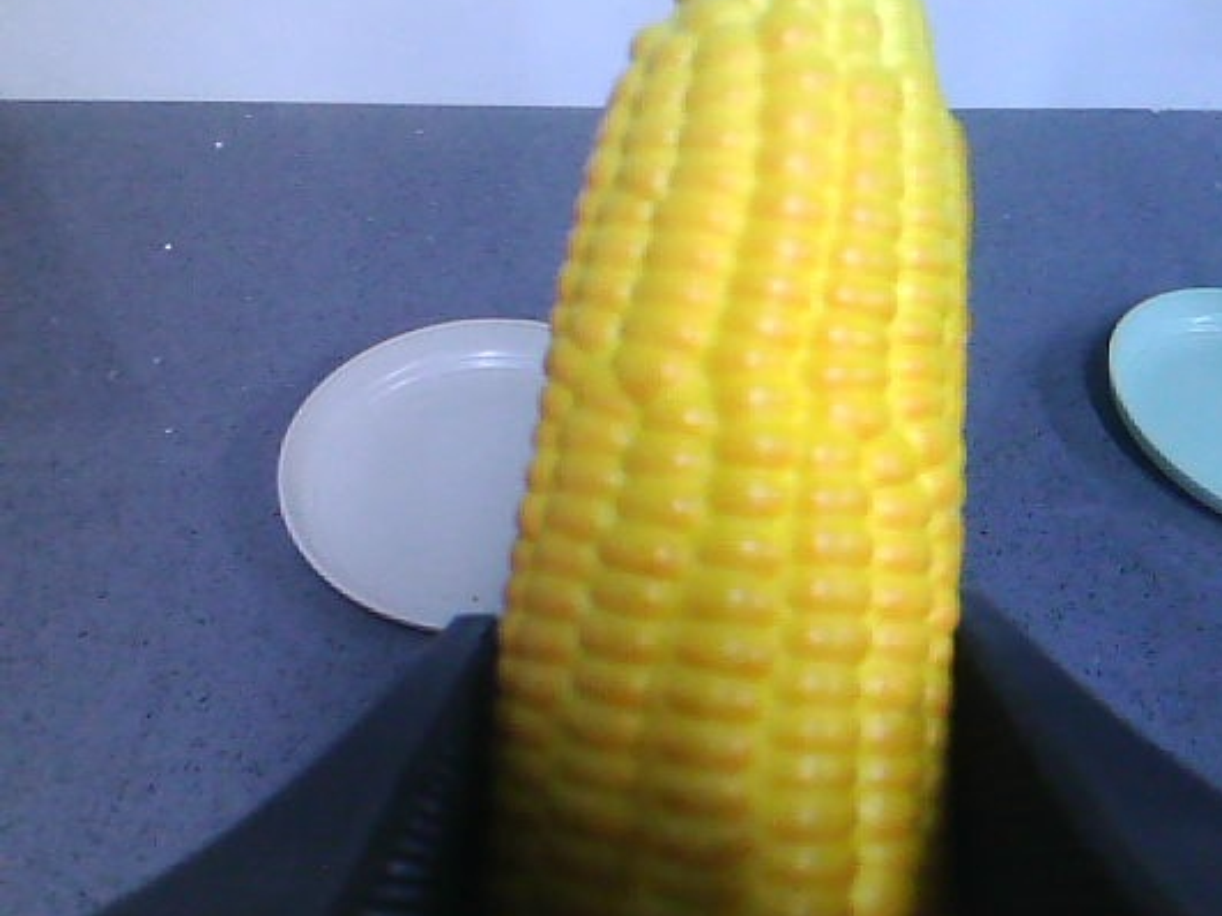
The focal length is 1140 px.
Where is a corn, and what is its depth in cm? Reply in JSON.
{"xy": [728, 624], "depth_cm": 9.1}
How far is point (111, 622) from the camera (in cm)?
48.1
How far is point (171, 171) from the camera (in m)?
0.70
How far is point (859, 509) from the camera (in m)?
0.10
